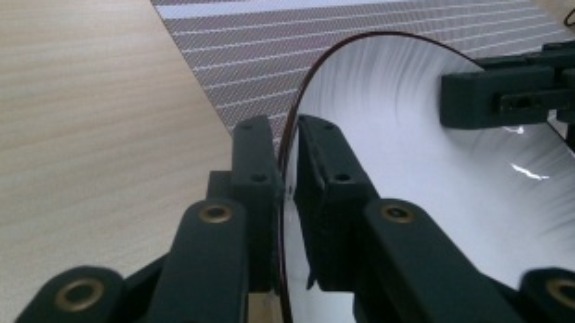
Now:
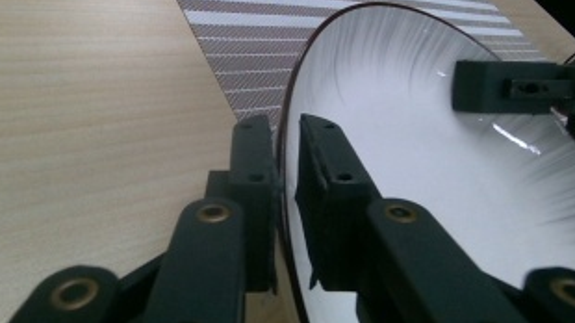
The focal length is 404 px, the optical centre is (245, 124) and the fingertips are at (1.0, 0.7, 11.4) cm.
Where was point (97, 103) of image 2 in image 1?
[66, 111]
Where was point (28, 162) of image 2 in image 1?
out of view
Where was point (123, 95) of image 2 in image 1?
[93, 101]
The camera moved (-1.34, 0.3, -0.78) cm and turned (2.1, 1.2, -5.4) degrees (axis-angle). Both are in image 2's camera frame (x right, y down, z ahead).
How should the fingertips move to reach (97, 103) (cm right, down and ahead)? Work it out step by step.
Match in image 1: (66, 111)
Lens distortion: small
Corrected for the turn = (66, 111) rotated by (-2.1, -1.2, 5.4) degrees = (57, 108)
Shift in x = 57 - 97 = -40 px
Pixels from centre = 57 - 245 = -188 px
Depth = (focal length * move right - pixels from centre * move ahead) / shift = (404 * (-1.34) - (-188) * (-0.78)) / (-40) = (-541.36 - 146.64) / (-40) = -688 / (-40) = 17.2 cm
Right of the camera = (x - centre x) * depth / focal length = (97 - 245) * 17.2 / 404 = -6.3 cm
Down from the camera = (y - centre y) * depth / focal length = (103 - 124) * 17.2 / 404 = -0.9 cm
Offset = (right, down, depth) - fingertips = (-6.3, -0.9, 17.2) - (1.0, 0.7, 11.4) = (-7.3, -1.6, 5.8) cm
Between the fingers? no
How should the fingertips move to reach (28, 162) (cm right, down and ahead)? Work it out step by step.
Match in image 1: out of view, so can't triangulate
Estimated depth: about 14.6 cm
Right of the camera = (x - centre x) * depth / focal length = (28 - 245) * 14.6 / 404 = -7.8 cm
Down from the camera = (y - centre y) * depth / focal length = (162 - 124) * 14.6 / 404 = 1.4 cm
Offset = (right, down, depth) - fingertips = (-7.8, 1.4, 14.6) - (1.0, 0.7, 11.4) = (-8.8, 0.7, 3.2) cm
Between the fingers? no
